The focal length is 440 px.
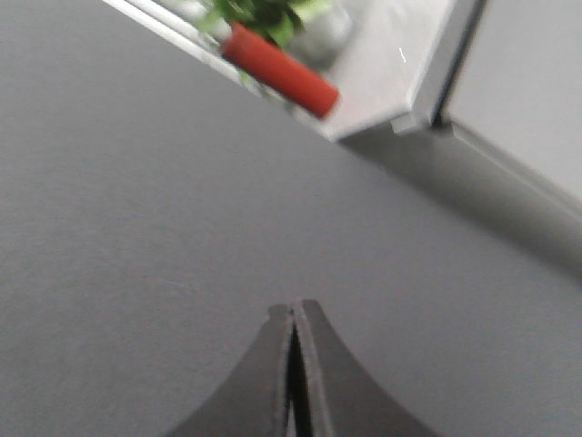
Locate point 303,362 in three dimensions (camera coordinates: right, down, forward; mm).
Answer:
(2, 30, 88)

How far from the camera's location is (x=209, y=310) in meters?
0.253

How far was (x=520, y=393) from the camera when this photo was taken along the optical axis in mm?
335

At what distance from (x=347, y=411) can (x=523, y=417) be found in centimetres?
32.3

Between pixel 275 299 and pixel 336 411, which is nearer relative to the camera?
pixel 336 411

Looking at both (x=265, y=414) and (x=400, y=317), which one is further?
(x=400, y=317)

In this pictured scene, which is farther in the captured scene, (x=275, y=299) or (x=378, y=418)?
(x=275, y=299)

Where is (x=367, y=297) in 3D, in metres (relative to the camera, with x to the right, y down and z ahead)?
(0.052, 0.063, 0.317)

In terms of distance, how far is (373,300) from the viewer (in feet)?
1.041

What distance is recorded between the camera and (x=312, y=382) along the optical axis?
0.256 ft

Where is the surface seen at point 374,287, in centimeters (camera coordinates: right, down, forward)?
(5.8, 5.7, 32.6)

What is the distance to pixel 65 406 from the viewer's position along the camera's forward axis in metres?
0.198

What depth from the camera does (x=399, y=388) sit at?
28.7cm

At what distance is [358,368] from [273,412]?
2.1 cm

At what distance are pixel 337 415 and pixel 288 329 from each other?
3.1cm

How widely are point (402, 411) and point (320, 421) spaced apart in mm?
13

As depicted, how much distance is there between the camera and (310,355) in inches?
3.36

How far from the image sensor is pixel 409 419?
6.6 cm

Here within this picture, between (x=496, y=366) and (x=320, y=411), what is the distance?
0.322m

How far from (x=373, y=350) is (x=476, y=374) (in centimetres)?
9.2

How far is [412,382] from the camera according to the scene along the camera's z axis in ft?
0.968
